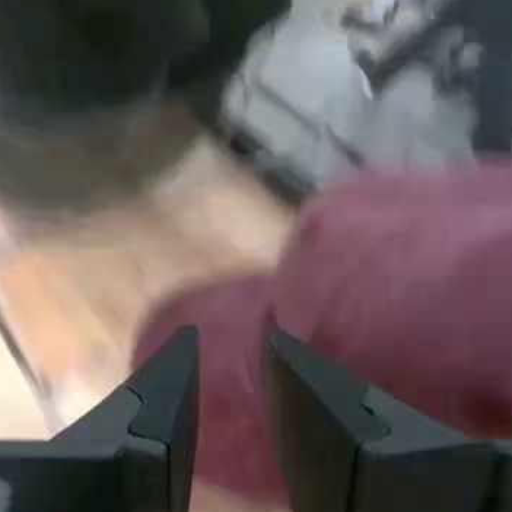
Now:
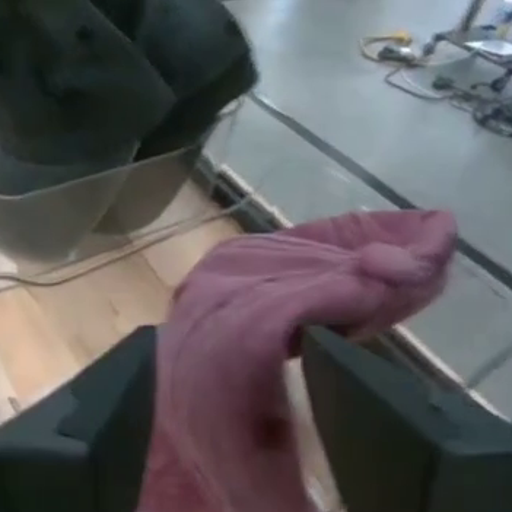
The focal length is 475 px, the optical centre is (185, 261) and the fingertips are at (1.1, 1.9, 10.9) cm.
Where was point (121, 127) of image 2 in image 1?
[150, 52]
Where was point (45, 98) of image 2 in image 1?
[58, 16]
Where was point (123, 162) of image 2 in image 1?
[151, 90]
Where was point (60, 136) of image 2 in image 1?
[76, 65]
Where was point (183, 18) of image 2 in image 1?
out of view
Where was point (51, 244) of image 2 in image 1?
[63, 198]
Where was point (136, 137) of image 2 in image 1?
[166, 62]
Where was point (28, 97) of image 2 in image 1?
[43, 13]
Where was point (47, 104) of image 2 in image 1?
[65, 23]
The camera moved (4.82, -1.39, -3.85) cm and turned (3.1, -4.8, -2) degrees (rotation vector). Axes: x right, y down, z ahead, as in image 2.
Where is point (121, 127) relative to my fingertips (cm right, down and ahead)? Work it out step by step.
In image 1: (150, 52)
Lens distortion: small
With the camera's turn undone = (150, 52) rotated by (-3.1, 4.8, 2) degrees = (197, 82)
Disparity in x = 197 − 121 = 76 px
Pixels from centre = 197 − 185 = 12 px
Depth = (focal length × move right − pixels from centre × move ahead) / disparity = (475 × 4.82 − 12 × (-3.85)) / 76 = (2289.5 − (-46.2)) / 76 = 2335.7 / 76 = 30.7 cm
Right of the camera = (x − centre x) × depth / focal length = (121 − 185) × 30.7 / 475 = -4.1 cm
Down from the camera = (y − centre y) × depth / focal length = (127 − 261) × 30.7 / 475 = -8.7 cm
From the fingertips = (right, down, depth) − fingertips = (-4.1, -8.7, 30.7) − (1.1, 1.9, 10.9) = (-5.2, -10.6, 19.8) cm
Between the fingers? no
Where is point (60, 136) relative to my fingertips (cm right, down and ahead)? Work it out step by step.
In image 1: (76, 65)
Lens distortion: small
With the camera's turn undone = (76, 65) rotated by (-3.1, 4.8, 2) degrees = (125, 94)
Disparity in x = 125 − 60 = 65 px
Pixels from centre = 125 − 185 = -60 px
Depth = (focal length × move right − pixels from centre × move ahead) / disparity = (475 × 4.82 − (-60) × (-3.85)) / 65 = (2289.5 − 231) / 65 = 2058.5 / 65 = 31.7 cm
Right of the camera = (x − centre x) × depth / focal length = (60 − 185) × 31.7 / 475 = -8.3 cm
Down from the camera = (y − centre y) × depth / focal length = (136 − 261) × 31.7 / 475 = -8.3 cm
From the fingertips = (right, down, depth) − fingertips = (-8.3, -8.3, 31.7) − (1.1, 1.9, 10.9) = (-9.4, -10.2, 20.8) cm
Between the fingers? no
